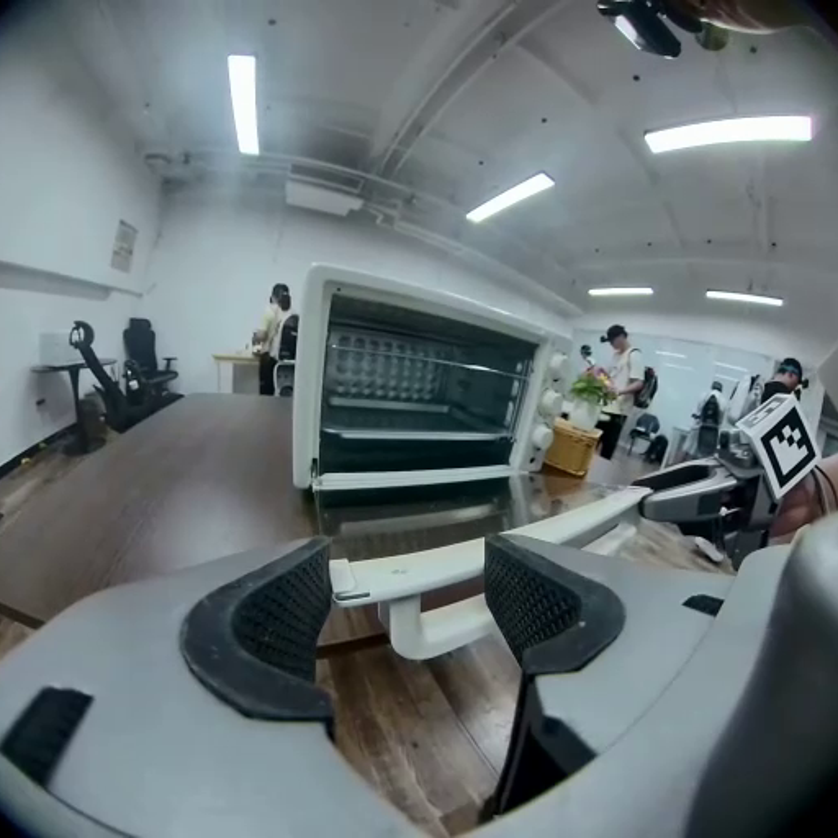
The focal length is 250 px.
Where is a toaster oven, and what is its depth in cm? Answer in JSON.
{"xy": [418, 385], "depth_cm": 56.3}
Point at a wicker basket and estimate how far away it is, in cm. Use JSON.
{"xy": [573, 446], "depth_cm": 49.0}
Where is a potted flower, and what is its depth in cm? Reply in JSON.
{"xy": [591, 391], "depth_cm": 47.0}
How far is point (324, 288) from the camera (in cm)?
22.4
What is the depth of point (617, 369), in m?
2.041
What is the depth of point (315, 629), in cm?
7.0
